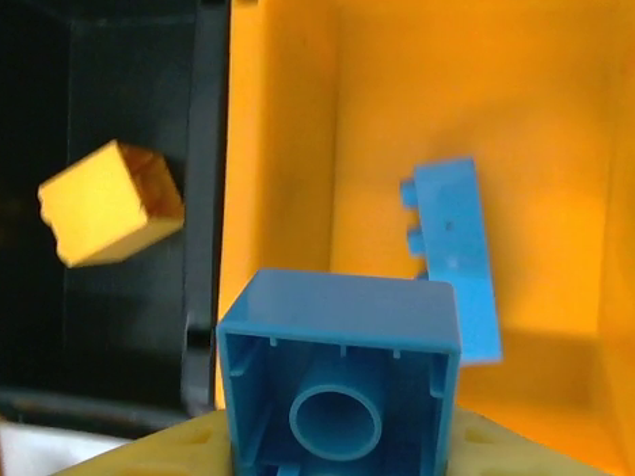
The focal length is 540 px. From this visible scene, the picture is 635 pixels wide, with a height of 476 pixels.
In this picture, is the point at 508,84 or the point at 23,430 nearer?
the point at 508,84

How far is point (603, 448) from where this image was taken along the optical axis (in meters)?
0.157

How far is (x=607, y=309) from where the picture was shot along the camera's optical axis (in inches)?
6.81

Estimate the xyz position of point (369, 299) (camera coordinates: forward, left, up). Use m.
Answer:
(0.077, -0.008, -0.009)

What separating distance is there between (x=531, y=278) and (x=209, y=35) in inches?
5.21

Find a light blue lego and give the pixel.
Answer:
[339, 396]

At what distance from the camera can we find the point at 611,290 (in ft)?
0.562

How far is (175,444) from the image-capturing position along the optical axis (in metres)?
0.077

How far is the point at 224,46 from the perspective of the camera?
13.6 cm

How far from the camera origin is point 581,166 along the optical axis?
0.597 feet

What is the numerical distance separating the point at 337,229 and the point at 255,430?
13.0 cm

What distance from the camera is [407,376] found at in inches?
3.16

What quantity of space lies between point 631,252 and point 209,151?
0.125m

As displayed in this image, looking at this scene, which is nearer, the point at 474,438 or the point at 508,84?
the point at 474,438

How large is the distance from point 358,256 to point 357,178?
3.0 centimetres

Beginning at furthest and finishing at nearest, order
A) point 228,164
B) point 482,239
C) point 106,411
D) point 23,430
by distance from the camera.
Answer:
point 23,430 → point 106,411 → point 482,239 → point 228,164

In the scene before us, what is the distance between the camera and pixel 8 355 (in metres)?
0.210

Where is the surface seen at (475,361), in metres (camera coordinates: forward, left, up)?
(0.165, -0.050, -0.039)
